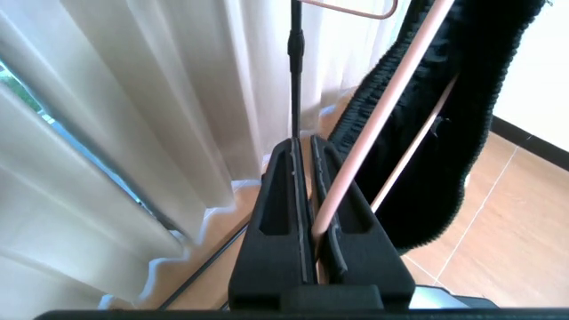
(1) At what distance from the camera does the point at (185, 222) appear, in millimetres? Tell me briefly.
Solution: About 1055 mm.
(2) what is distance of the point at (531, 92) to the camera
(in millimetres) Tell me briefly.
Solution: Approximately 1223 mm.
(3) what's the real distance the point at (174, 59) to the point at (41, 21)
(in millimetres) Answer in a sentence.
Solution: It comes to 271 mm.
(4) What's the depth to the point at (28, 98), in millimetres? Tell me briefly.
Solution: Depth: 499 mm.
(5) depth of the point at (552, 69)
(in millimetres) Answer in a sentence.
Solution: It's 1129 mm away.
